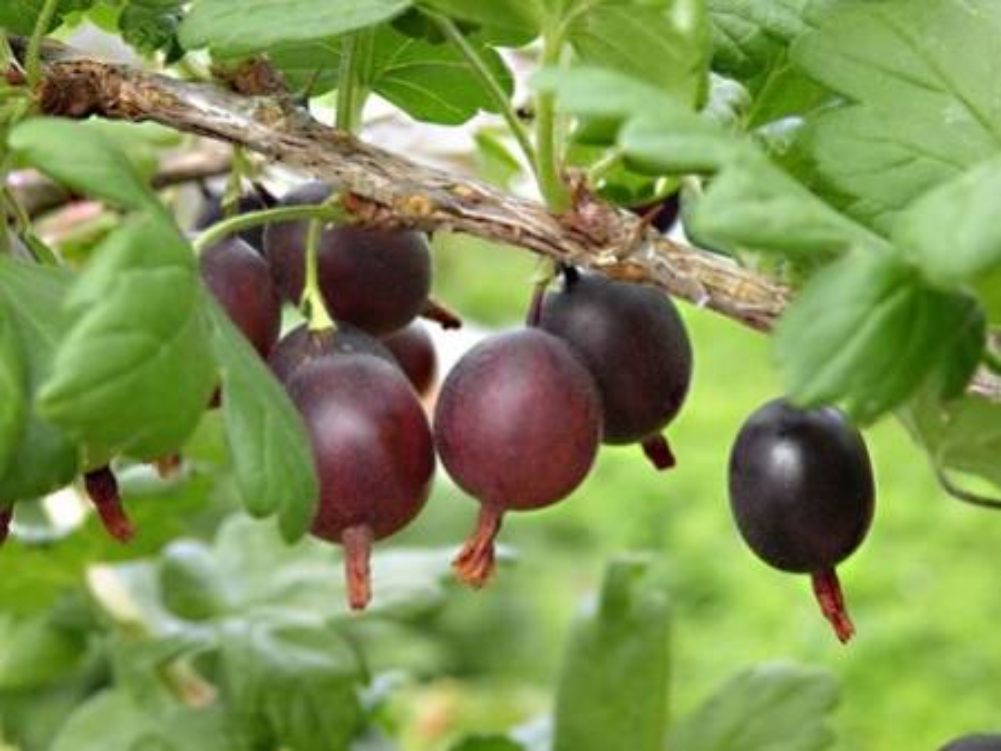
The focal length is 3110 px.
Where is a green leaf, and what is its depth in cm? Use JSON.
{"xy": [134, 346], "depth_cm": 24.9}
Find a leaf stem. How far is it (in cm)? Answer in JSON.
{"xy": [549, 137], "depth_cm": 27.8}
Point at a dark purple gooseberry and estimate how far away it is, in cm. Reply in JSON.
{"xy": [516, 431], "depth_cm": 28.2}
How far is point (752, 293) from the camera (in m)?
0.29
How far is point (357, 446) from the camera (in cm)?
28.2
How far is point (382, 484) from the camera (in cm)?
28.2
